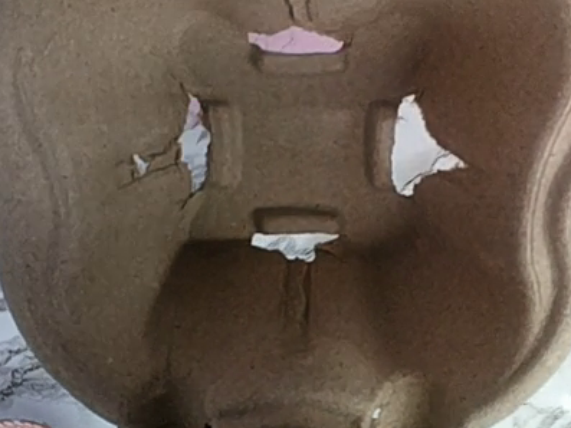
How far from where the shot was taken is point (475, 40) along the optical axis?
73 mm

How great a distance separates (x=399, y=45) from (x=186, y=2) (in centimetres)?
3.9

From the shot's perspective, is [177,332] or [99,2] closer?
[99,2]

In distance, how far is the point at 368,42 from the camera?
8.6 cm

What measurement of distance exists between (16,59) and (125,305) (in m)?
0.048

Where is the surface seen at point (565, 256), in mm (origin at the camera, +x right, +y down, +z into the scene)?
(44, 7, 68)

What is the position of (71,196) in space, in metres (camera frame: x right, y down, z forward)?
(-0.033, -0.003, 0.071)

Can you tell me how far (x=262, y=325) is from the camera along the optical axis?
94 mm

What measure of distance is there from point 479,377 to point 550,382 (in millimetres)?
390

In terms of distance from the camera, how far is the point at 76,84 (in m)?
0.069

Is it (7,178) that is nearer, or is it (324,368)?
(7,178)

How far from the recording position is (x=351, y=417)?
0.081 meters

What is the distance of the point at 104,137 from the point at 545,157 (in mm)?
70

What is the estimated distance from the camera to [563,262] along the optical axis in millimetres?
69

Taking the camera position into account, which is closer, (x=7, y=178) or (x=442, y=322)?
(x=7, y=178)

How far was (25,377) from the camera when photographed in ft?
1.013

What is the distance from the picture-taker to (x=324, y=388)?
8.3 centimetres

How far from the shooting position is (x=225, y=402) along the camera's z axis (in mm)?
84

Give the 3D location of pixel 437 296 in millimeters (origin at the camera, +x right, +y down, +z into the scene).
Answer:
(30, 16, 92)

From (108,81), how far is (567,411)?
0.479 metres
